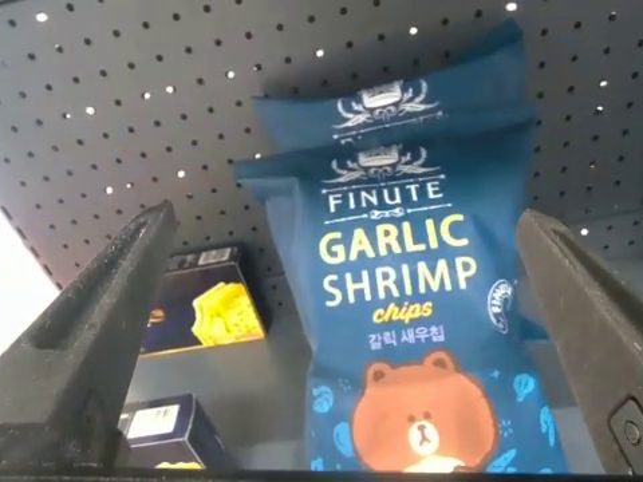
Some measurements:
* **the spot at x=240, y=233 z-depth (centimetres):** 45
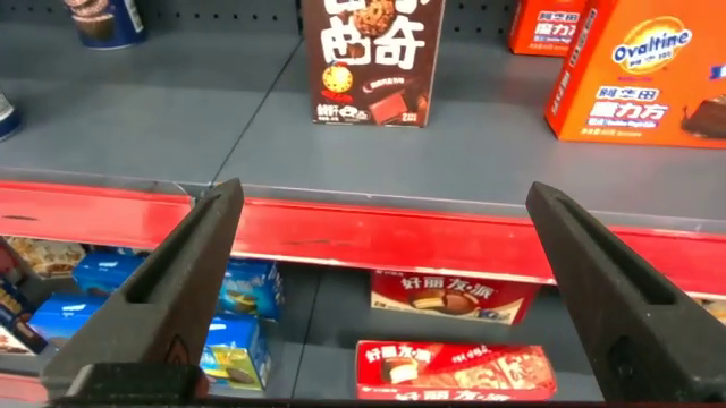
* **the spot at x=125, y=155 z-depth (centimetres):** 27
